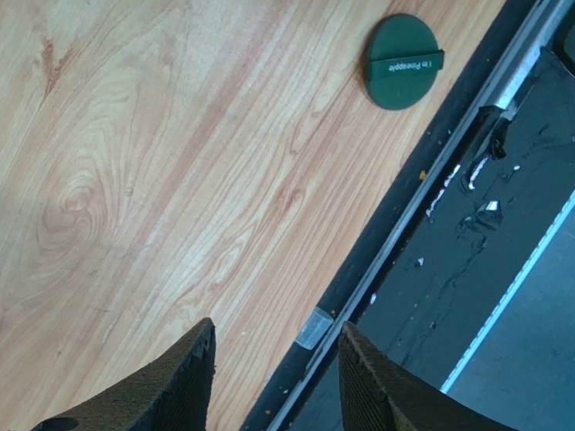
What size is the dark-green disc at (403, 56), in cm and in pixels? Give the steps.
Physical size ≈ 5.3 cm
Endpoints: (377, 104), (423, 22)
Size in pixels = √((423 − 377)² + (104 − 22)²) = 94 px
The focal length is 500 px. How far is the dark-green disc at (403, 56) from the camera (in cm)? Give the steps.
Depth = focal length × physical size / size in pixels = 500 × 5.3 / 94 = 28.2 cm
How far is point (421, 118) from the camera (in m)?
0.318
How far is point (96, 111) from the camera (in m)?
0.242
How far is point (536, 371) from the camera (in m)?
0.470
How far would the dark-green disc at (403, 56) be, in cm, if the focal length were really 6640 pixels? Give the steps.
Depth = focal length × physical size / size in pixels = 6640 × 5.3 / 94 = 374.4 cm
